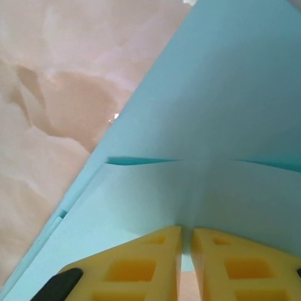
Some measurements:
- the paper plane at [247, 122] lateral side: Right.
